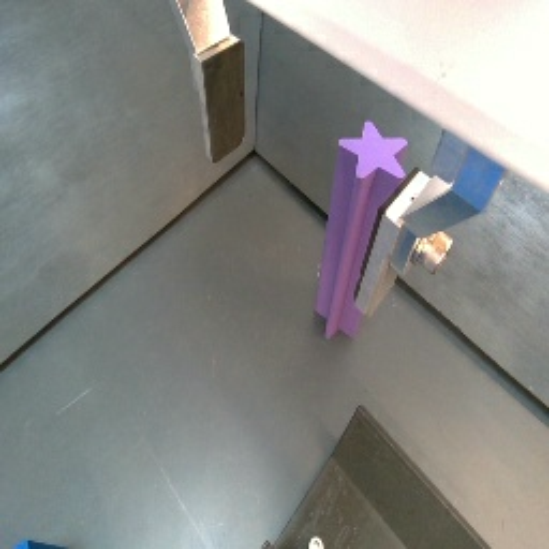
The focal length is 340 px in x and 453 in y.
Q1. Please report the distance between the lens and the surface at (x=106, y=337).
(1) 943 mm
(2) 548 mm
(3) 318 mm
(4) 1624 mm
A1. 3

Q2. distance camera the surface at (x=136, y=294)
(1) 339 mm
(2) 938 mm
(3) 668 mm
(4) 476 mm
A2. 1

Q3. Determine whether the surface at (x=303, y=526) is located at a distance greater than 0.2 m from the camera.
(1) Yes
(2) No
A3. 1

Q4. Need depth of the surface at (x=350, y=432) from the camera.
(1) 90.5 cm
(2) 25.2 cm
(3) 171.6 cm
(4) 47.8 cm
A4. 2

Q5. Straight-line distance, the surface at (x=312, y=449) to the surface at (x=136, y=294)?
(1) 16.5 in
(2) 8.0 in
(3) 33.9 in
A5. 2

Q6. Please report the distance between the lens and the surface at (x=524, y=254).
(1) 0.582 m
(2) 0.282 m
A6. 2

